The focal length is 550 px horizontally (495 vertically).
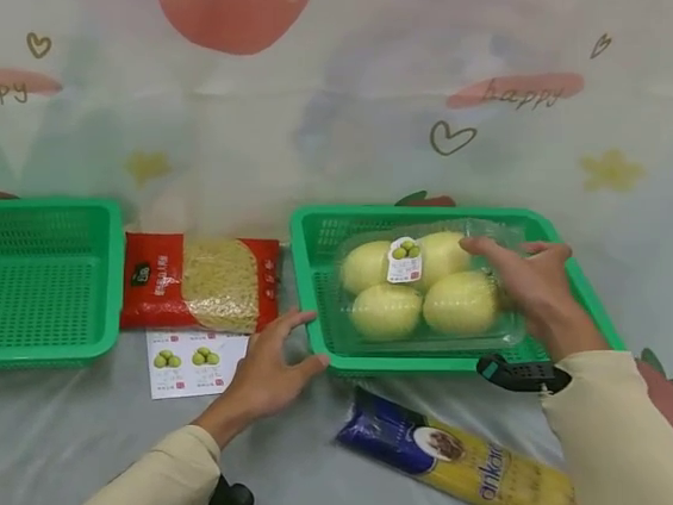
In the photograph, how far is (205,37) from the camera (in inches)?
21.69

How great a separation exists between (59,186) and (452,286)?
0.51m

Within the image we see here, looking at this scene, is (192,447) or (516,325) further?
(516,325)

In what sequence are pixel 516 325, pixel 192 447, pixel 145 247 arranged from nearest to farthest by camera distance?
pixel 192 447 → pixel 516 325 → pixel 145 247

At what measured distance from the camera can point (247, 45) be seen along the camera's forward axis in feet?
1.89

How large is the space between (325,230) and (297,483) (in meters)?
0.36

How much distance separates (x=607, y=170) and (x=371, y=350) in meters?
0.40

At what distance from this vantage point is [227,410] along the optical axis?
1.612 ft

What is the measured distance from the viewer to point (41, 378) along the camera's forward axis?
0.61m

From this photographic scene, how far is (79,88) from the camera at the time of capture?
570 millimetres

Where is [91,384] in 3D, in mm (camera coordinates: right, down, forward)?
(-293, 181, 626)

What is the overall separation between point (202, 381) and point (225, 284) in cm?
14.7

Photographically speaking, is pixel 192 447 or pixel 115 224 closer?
pixel 192 447

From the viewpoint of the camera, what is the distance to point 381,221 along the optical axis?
30.97 inches

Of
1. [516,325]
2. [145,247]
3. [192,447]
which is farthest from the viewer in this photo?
[145,247]

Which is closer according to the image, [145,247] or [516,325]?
[516,325]

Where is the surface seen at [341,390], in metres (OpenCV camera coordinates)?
(0.005, 0.188, 0.701)

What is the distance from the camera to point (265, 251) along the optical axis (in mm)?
789

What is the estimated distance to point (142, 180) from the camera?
2.261 feet

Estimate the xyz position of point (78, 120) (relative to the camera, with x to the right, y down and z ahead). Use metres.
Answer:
(-0.297, -0.176, 0.606)

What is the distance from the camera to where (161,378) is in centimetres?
65.1

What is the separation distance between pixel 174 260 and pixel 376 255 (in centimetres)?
26.5

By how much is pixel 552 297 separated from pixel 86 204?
0.54 metres
